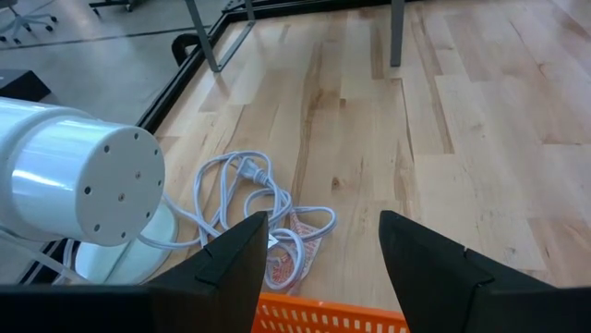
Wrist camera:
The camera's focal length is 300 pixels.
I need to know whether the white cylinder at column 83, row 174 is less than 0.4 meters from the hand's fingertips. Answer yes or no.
Yes.

